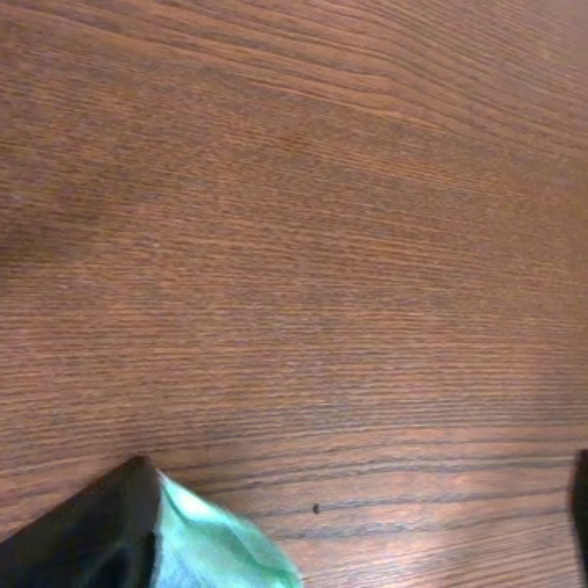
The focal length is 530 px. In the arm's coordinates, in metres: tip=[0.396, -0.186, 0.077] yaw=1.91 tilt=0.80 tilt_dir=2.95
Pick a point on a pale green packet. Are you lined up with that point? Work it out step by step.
Pale green packet: pixel (214, 552)
Where the gripper would land if it went straight down: (237, 449)
Error right in the picture ≈ -0.010 m
Error up in the picture ≈ -0.025 m
Picture right, in the arm's axes = (cos(yaw), sin(yaw)) = (cos(1.91), sin(1.91)) = (-0.333, 0.943)
Picture up, in the arm's axes = (-sin(yaw), cos(yaw)) = (-0.943, -0.333)
Move = error right × picture right + error up × picture up = -0.010 × (-0.333, 0.943) + (-0.025) × (-0.943, -0.333) = (0.027, -0.001) m
Goal = tip + move = (0.396, -0.186) + (0.027, -0.001) = (0.423, -0.187) m
Distance to move = √(0.027² + (-0.001)²) = 0.027 m
Lined up (within 0.02 m)? 0.027 ≥ 0.02, so no
